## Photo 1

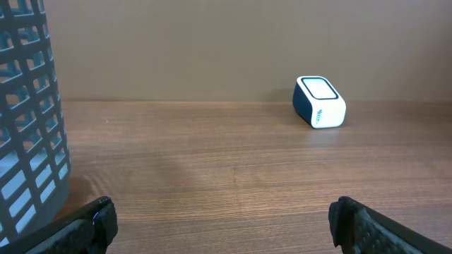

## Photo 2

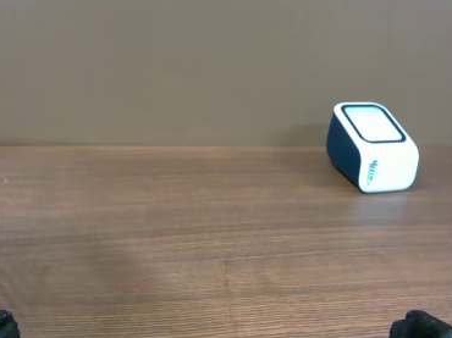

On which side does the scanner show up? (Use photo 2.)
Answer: Right.
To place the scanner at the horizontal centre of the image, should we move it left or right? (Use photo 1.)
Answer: Left.
